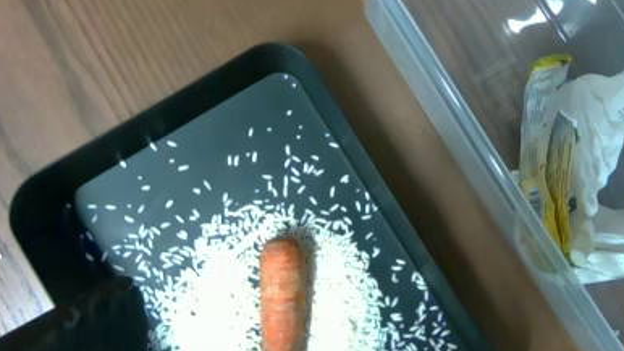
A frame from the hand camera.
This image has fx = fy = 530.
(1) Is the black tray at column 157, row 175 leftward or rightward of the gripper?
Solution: My answer: left.
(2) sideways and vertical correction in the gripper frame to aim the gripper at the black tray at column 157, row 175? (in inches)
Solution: The gripper should go 5.7in left and 4.2in down.
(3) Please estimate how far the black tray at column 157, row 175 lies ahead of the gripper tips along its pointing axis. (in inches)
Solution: Around 8.3in forward.
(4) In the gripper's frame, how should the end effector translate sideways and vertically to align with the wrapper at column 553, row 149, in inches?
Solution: Move 3.8in right and 3.0in down.
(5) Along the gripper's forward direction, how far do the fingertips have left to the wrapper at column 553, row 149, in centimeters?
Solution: 19.2cm.
